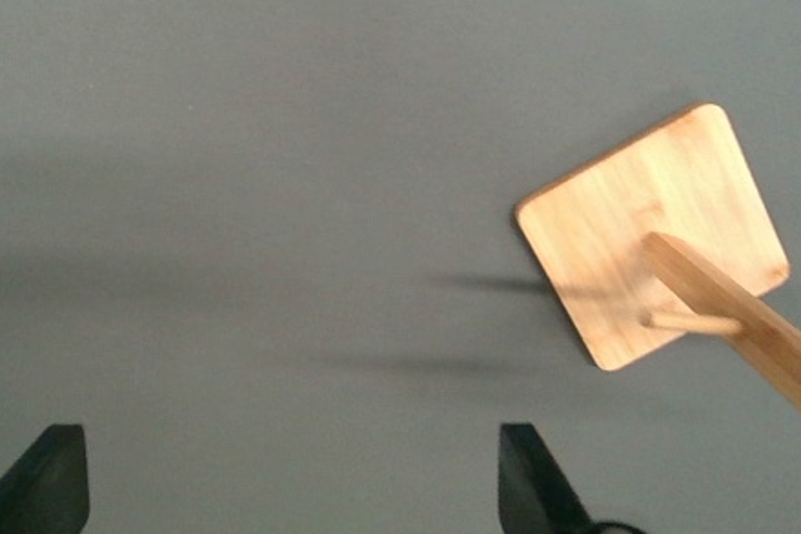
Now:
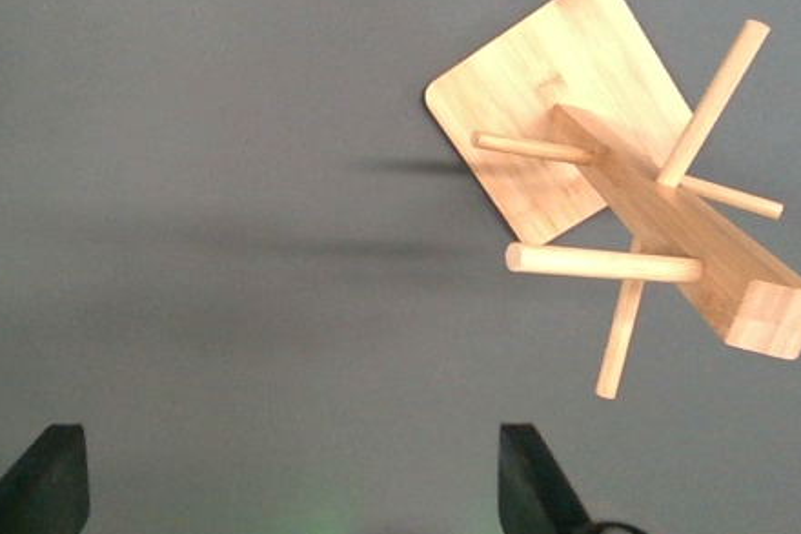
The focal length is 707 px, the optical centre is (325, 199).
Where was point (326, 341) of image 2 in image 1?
[380, 457]
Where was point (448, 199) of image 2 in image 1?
[527, 318]
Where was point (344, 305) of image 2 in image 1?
[404, 421]
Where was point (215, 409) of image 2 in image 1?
[249, 523]
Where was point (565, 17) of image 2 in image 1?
[673, 145]
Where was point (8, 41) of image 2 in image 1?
[44, 122]
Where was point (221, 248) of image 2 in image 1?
[274, 359]
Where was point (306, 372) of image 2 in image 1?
[354, 487]
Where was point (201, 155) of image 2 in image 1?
[262, 261]
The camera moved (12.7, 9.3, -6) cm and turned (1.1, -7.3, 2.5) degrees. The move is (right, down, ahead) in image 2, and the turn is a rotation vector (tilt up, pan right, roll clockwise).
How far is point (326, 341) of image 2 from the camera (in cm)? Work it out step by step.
Same point in image 1: (380, 457)
Lens distortion: small
Corrected for the turn = (380, 457) rotated by (-1.1, 7.3, -2.5) degrees = (485, 473)
Parallax in x = 485 − 326 = 159 px
Pixels from centre = 485 − 325 = 160 px
Depth = (focal length × move right − pixels from centre × move ahead) / parallax = (707 × 12.7 − 160 × (-6)) / 159 = (8978.9 − (-960)) / 159 = 9938.9 / 159 = 62.5 cm
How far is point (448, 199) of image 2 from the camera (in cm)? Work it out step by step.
Same point in image 1: (527, 318)
Lens distortion: small
Corrected for the turn = (527, 318) rotated by (-1.1, 7.3, -2.5) degrees = (635, 327)
Parallax in x = 635 − 448 = 187 px
Pixels from centre = 635 − 325 = 310 px
Depth = (focal length × move right − pixels from centre × move ahead) / parallax = (707 × 12.7 − 310 × (-6)) / 187 = (8978.9 − (-1860)) / 187 = 10838.9 / 187 = 58.0 cm
